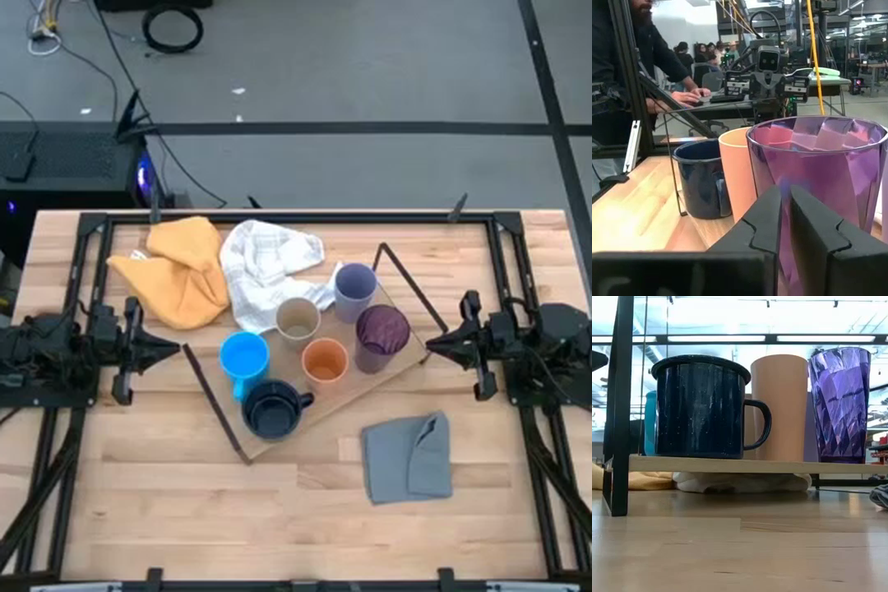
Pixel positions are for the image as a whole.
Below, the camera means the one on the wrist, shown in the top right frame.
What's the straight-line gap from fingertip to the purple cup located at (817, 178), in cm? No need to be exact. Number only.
3

